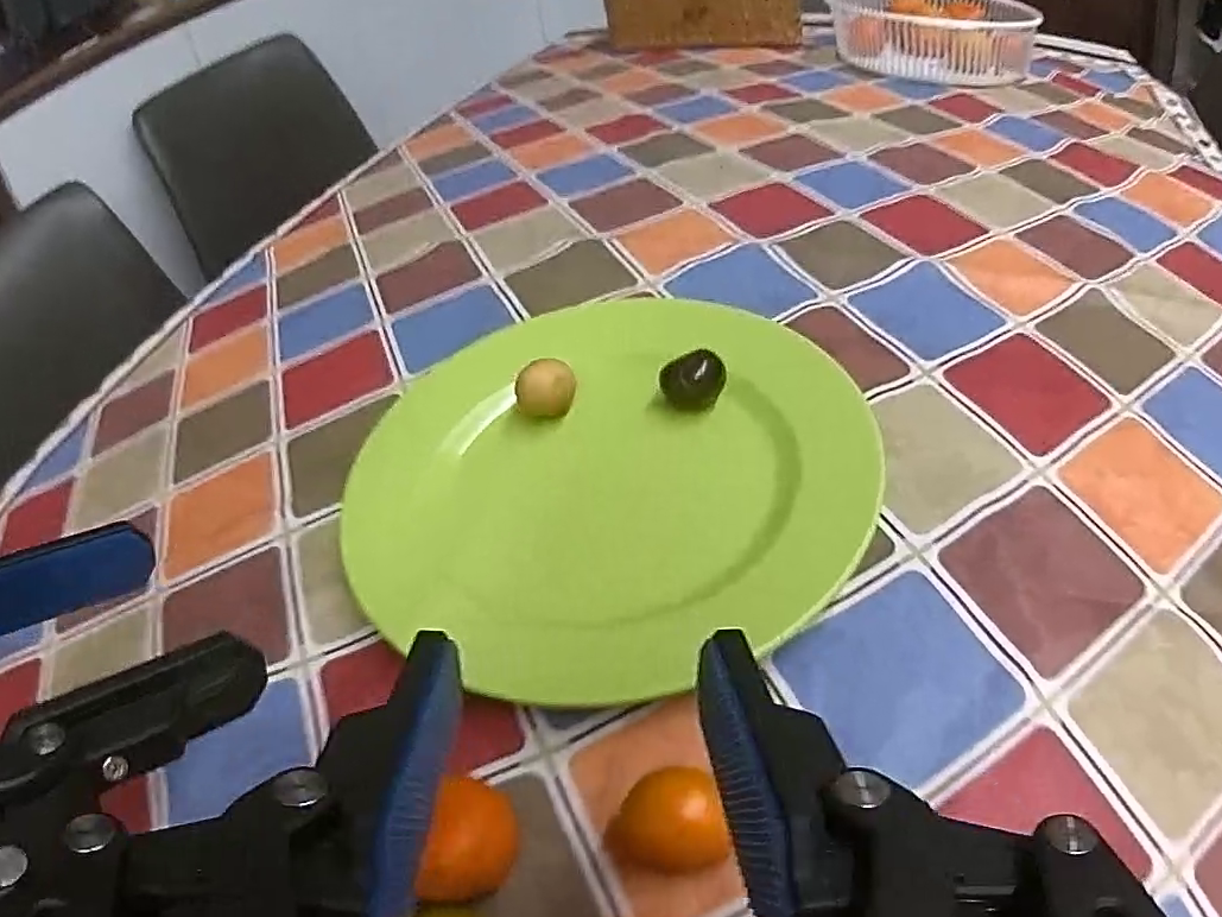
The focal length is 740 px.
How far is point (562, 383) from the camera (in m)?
0.330
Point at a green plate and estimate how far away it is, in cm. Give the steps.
Position in the image: (583, 548)
Edges: (345, 569), (878, 436)
Size in pixels = sqrt((878 - 345)**2 + (569 - 436)**2) = 549 px
True size ~ 21.4 cm
Distance from the camera = focal length * true size / size in pixels = 740 * 21.4 / 549 = 28.8 cm
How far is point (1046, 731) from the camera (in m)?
0.190
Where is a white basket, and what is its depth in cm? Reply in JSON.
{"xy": [934, 49], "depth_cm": 63.7}
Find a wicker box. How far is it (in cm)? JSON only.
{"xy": [683, 6], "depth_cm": 80.2}
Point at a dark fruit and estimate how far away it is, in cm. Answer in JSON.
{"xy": [696, 377], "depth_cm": 30.9}
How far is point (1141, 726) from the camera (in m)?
0.179
